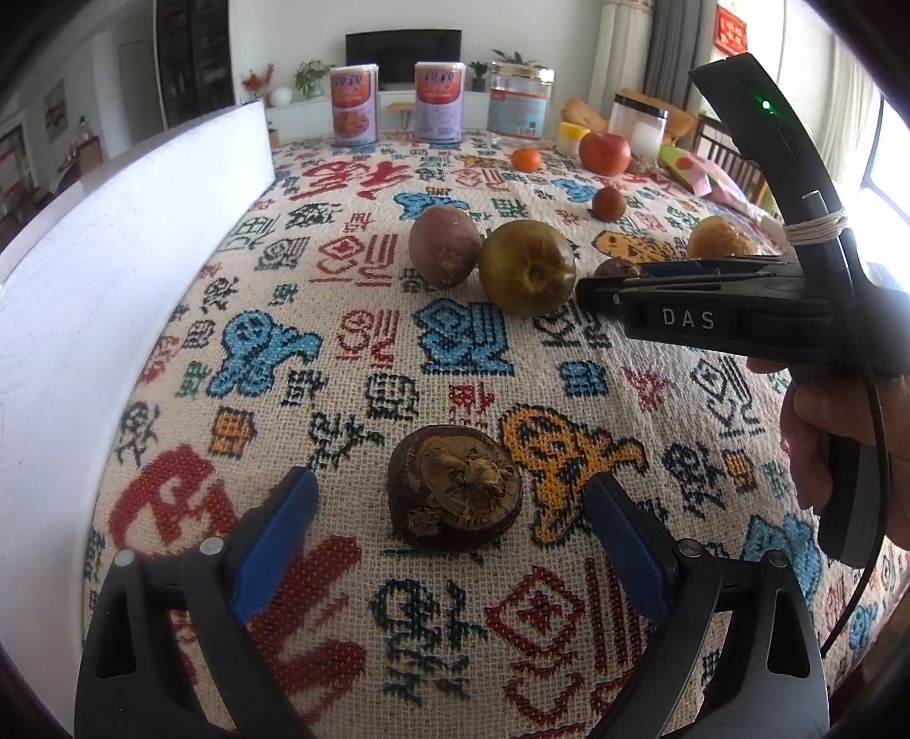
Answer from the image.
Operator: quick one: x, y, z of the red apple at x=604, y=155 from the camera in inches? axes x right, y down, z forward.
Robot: (7.6, -10.8, 13.5)
